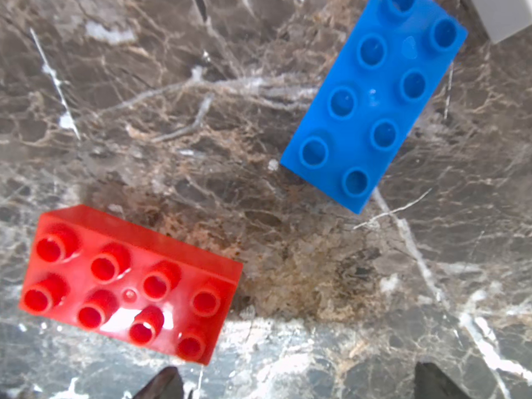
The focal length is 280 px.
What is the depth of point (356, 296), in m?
0.12
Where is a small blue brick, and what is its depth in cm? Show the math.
Location: (407, 38)
Opposite edges: (333, 66), (418, 116)
Size in pixels = sqrt((418 - 333)^2 + (116 - 66)^2) = 99 px
Physical size ≈ 3.1 cm
Depth = focal length * physical size / size in pixels = 280 * 3.1 / 99 = 8.8 cm
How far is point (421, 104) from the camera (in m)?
0.09
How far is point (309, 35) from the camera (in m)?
0.10
